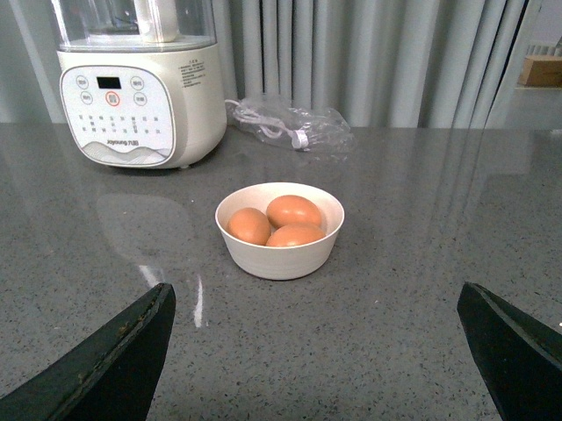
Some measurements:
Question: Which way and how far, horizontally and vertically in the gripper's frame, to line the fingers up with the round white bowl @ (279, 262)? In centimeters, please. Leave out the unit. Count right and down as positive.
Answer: (-1.1, 10.8)

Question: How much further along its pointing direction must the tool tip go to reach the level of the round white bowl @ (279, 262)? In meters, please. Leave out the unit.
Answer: 0.153

